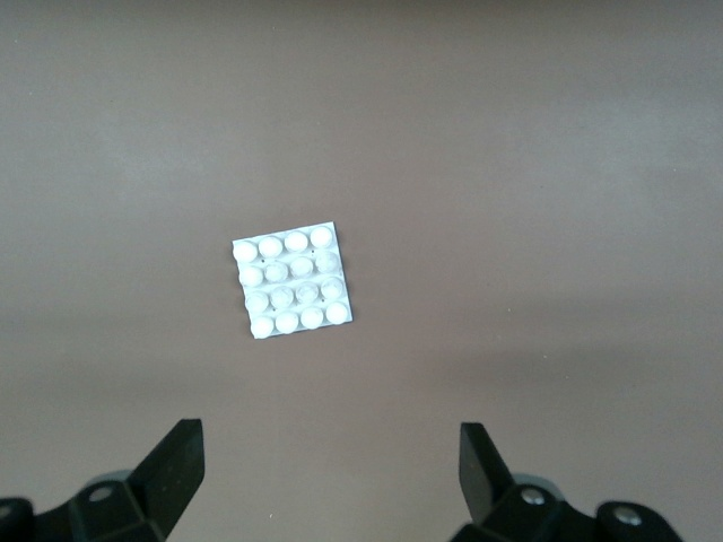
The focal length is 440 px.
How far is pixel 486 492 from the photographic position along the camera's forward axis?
12.1 centimetres

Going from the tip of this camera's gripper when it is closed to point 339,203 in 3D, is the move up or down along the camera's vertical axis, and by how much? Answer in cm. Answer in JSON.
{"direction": "up", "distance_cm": 14.5}

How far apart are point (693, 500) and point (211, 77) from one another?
2.757 ft

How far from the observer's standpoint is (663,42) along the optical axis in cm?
51.9

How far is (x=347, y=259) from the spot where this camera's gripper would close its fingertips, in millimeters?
396

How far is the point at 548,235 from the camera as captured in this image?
548mm

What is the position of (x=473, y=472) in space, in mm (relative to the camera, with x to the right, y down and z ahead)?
(35, 64, 139)

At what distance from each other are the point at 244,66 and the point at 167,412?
0.452 metres

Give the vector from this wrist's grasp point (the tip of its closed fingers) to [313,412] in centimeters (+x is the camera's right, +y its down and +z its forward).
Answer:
(-5.6, 12.5, 41.3)

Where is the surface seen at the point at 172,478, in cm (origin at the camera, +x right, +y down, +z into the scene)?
(-5.7, 6.1, 12.8)

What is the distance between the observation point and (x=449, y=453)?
0.585m

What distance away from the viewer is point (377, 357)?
0.568 metres

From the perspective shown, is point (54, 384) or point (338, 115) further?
point (54, 384)

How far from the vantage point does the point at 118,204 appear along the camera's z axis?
54.1 centimetres

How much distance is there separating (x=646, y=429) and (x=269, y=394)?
0.506 metres

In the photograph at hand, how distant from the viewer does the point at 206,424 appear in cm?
57.7

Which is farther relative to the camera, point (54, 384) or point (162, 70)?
point (54, 384)

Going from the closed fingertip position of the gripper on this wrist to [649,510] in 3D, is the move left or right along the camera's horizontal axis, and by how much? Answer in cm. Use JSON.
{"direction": "right", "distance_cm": 7.8}

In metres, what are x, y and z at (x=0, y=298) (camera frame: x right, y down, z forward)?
(-0.466, 0.033, 0.554)

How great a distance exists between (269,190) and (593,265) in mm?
420

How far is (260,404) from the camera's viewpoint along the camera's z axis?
1.886 feet

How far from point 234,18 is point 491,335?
0.501m

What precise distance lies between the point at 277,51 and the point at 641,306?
0.556 meters

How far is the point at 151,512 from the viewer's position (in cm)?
11.4

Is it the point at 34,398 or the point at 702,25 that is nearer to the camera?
the point at 702,25
